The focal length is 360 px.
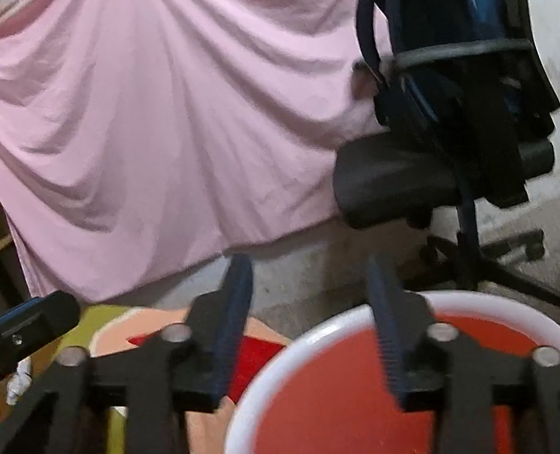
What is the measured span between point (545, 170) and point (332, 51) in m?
0.675

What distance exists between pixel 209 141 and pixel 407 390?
1022mm

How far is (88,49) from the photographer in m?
0.896

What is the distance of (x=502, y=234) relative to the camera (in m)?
1.090

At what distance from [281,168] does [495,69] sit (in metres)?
0.714

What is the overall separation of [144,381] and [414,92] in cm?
58.2

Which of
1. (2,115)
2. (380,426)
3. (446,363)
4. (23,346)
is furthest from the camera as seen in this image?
(2,115)

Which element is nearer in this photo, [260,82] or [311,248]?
[260,82]

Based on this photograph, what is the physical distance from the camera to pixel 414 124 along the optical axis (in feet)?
1.932

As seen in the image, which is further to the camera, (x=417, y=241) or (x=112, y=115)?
(x=417, y=241)

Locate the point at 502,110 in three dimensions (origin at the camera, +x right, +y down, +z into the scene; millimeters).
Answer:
(314, -156, 417)

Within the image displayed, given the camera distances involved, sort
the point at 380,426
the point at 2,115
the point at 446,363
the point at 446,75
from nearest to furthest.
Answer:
the point at 446,363
the point at 380,426
the point at 446,75
the point at 2,115

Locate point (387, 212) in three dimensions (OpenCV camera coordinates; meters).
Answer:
(0.171, -0.020, 0.556)

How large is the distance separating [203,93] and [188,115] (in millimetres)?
80

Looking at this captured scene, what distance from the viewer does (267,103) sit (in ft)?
3.210

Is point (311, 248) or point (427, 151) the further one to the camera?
point (311, 248)

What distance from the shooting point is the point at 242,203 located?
1.082 meters

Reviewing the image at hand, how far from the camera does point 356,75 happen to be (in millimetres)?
933

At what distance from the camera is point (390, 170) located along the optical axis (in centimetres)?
61.6

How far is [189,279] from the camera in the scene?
1203 millimetres

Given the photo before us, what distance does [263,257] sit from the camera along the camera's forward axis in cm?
118.2

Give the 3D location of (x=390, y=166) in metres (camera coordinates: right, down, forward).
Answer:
(0.204, -0.109, 0.640)

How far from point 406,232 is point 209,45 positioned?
2.826ft
